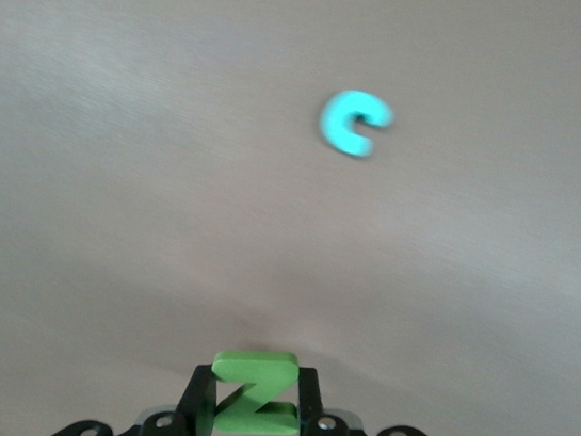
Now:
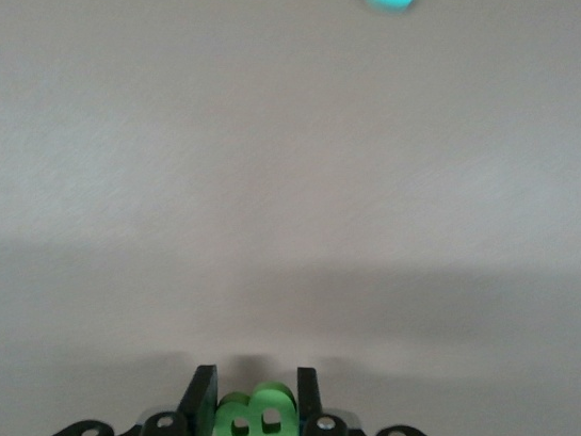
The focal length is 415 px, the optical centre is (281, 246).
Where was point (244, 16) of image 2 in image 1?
[181, 115]
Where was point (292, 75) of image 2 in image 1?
[206, 188]
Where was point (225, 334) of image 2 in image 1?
[62, 395]
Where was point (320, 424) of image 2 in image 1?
on the gripper
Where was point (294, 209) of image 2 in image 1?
[164, 311]
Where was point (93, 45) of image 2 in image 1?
[25, 86]
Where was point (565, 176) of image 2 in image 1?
[424, 374]
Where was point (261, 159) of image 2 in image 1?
[149, 255]
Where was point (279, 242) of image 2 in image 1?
[140, 335]
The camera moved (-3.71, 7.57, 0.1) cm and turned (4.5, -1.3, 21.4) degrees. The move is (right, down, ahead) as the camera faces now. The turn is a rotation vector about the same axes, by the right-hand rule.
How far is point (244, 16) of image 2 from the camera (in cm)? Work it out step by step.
Match in image 1: (181, 115)
Lens distortion: small
Corrected for the turn = (181, 115) rotated by (-4.5, 1.3, -21.4) degrees = (158, 192)
Shift in y = 192 - 16 = 176 px
Pixels from centre = 192 - 246 = -54 px
Depth = (focal length × move down - pixels from centre × move ahead) / shift = (415 × 7.57 - (-54) × 0.1) / 176 = (3141.55 - (-5.4)) / 176 = 3146.95 / 176 = 17.9 cm
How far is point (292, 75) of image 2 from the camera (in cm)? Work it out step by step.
Match in image 1: (206, 188)
Lens distortion: small
Corrected for the turn = (206, 188) rotated by (-4.5, 1.3, -21.4) degrees = (206, 250)
Shift in y = 250 - 75 = 175 px
Pixels from centre = 250 - 246 = 4 px
Depth = (focal length × move down - pixels from centre × move ahead) / shift = (415 × 7.57 - 4 × 0.1) / 175 = (3141.55 - 0.4) / 175 = 3141.15 / 175 = 17.9 cm
